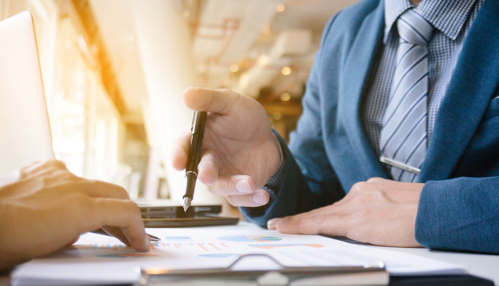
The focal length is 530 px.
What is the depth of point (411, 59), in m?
0.720
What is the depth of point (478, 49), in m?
0.634
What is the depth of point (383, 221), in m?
0.550
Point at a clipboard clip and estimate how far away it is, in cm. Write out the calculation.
Position in the image: (265, 275)
Endpoints: (141, 275), (387, 273)
Size in the image = sqrt((387 - 141)^2 + (275 - 273)^2) = 246 px
Actual size ≈ 17.3 cm
Distance = focal length * actual size / size in the image = 530 * 17.3 / 246 = 37.3 cm
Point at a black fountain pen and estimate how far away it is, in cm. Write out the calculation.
Position in the image: (194, 156)
Endpoints: (186, 211), (200, 111)
Size in the image = sqrt((200 - 186)^2 + (211 - 111)^2) = 101 px
Actual size ≈ 11.2 cm
Distance = focal length * actual size / size in the image = 530 * 11.2 / 101 = 58.8 cm
